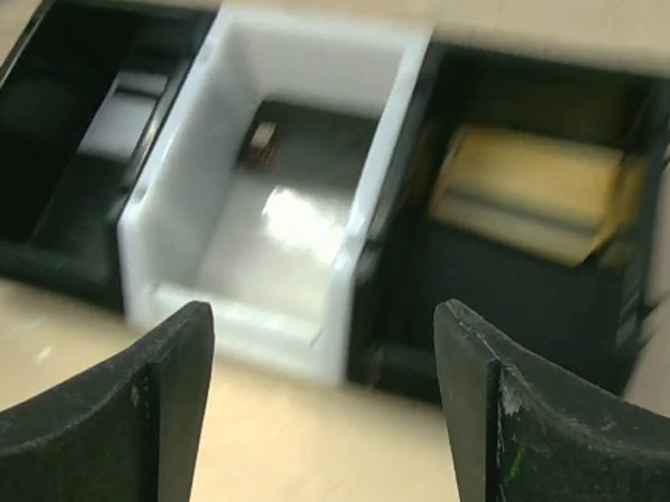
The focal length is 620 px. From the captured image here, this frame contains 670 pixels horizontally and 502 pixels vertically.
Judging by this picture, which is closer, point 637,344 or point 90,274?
point 637,344

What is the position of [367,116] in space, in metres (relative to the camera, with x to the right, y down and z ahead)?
(0.019, -0.083, 0.377)

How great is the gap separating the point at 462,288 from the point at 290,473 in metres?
0.134

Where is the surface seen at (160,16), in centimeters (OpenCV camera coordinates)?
(-10.4, -14.0, 36.4)

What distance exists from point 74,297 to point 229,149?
4.84 inches

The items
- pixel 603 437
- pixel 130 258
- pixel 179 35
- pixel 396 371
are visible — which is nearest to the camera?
pixel 603 437

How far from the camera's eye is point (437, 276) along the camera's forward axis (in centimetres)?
34.5

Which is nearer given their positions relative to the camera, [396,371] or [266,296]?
[396,371]

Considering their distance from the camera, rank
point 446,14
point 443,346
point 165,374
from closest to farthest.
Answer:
point 165,374, point 443,346, point 446,14

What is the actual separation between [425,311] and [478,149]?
10.3 cm

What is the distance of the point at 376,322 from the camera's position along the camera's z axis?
304 millimetres

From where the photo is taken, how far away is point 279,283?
0.358 m

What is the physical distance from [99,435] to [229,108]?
0.301m

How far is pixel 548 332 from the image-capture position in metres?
0.323

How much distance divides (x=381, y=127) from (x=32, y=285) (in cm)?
21.5

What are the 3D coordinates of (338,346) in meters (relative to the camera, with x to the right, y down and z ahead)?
(0.002, 0.045, 0.288)

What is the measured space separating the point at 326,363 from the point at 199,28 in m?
0.198

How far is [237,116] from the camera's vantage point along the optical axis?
1.199 feet

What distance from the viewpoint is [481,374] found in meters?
0.104

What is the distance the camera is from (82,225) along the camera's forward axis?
0.395 meters

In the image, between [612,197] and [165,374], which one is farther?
[612,197]

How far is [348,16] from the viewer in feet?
1.414

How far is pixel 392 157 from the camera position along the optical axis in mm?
293
